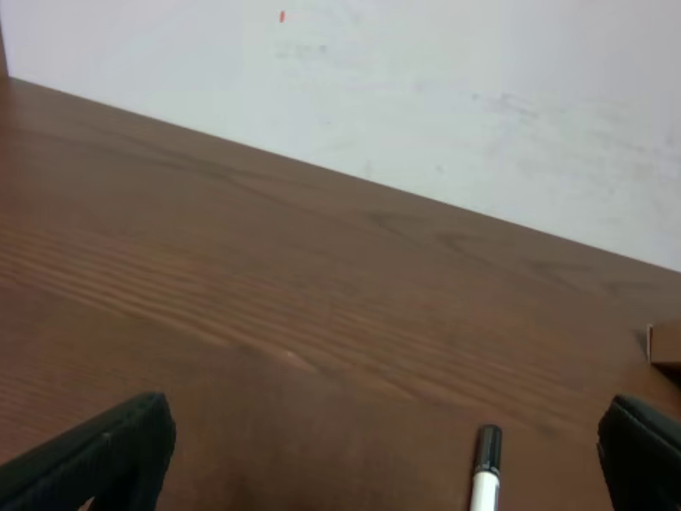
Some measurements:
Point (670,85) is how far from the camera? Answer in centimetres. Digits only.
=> 48.5
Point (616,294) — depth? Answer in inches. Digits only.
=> 19.9
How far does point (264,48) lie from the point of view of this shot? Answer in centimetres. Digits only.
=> 57.8
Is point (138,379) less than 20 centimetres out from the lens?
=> No
